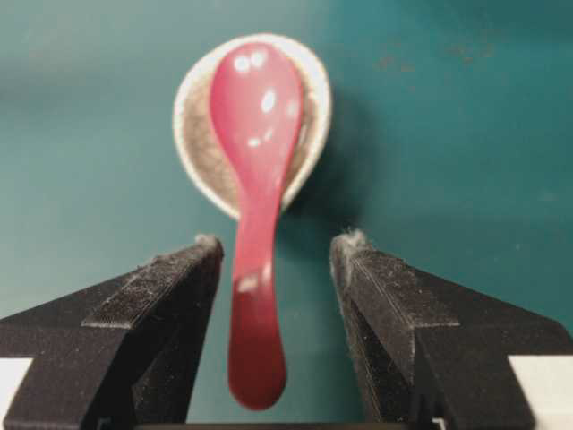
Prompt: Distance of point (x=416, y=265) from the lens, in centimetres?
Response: Approx. 20.6 cm.

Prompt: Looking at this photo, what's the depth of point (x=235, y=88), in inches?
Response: Approx. 9.2 in.

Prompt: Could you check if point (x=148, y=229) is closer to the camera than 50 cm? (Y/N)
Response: Y.

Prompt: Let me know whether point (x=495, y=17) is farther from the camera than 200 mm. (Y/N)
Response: Y.

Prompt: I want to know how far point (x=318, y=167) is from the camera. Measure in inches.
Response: Approx. 9.4 in.

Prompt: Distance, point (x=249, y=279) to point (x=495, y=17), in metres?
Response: Approx. 0.179 m.

